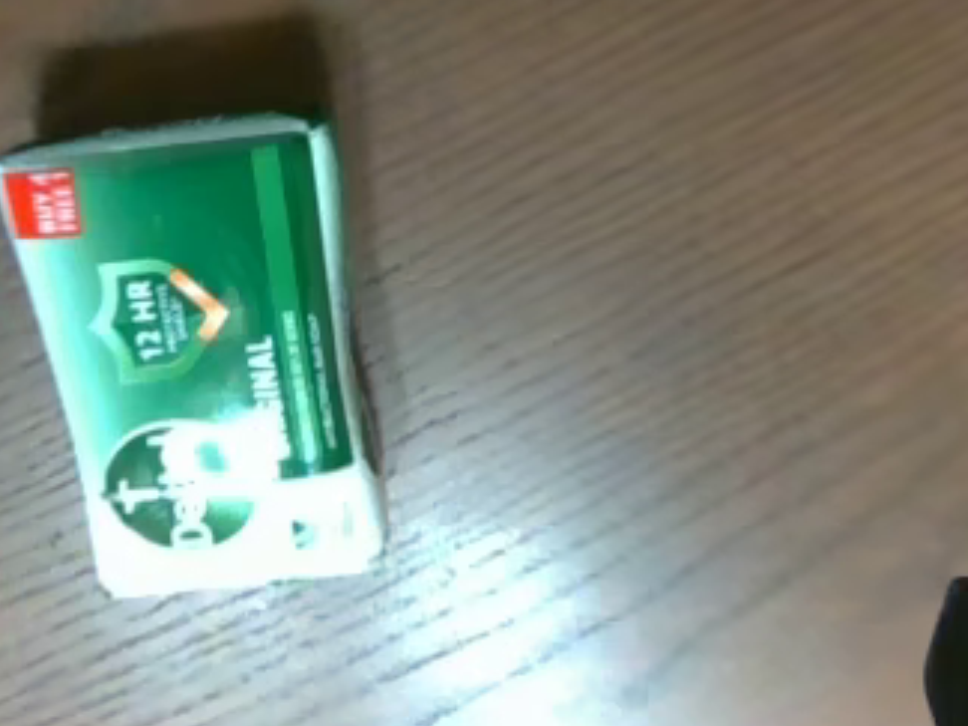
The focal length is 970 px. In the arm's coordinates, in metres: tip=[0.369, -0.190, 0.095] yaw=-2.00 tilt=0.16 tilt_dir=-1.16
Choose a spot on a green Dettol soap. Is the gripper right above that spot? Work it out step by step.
Green Dettol soap: at (174, 225)
Going straight down, the gripper lands at: (393, 309)
Offset right in the picture ≈ -0.036 m
Offset up in the picture ≈ 0.024 m
Picture right, in the arm's axes = (cos(yaw), sin(yaw)) = (cos(-2.00), sin(-2.00)) = (-0.416, -0.909)
Picture up, in the arm's axes = (-sin(yaw), cos(yaw)) = (0.909, -0.416)
Move = offset right × picture right + offset up × picture up = -0.036 × (-0.416, -0.909) + 0.024 × (0.909, -0.416) = (0.037, 0.023) m
New position = tip + move = (0.369, -0.190) + (0.037, 0.023) = (0.406, -0.167) m
Length of the move = √(0.037² + 0.023²) = 0.044 m
Lined up (within 0.02 m)? 0.044 ≥ 0.02, so no
